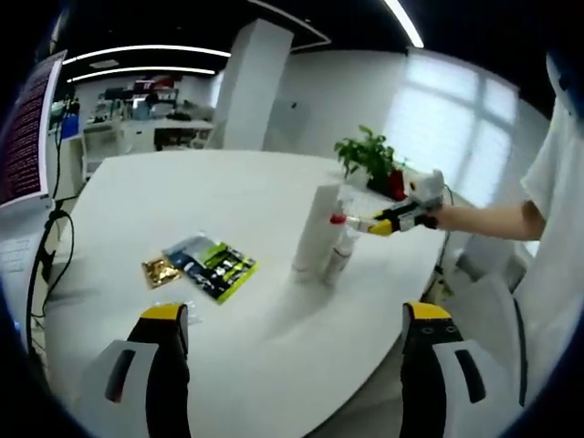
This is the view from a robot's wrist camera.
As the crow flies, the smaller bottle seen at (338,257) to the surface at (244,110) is 292.7 cm.
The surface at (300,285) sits 34.5 cm from the camera.
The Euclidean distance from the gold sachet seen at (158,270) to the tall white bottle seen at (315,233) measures 28.0 cm.
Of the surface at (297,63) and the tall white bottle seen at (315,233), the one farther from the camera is the surface at (297,63).
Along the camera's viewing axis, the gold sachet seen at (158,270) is 26.7 cm out.
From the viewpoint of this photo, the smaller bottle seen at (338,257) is 32.0 cm away.
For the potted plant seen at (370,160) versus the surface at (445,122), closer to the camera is the potted plant seen at (370,160).
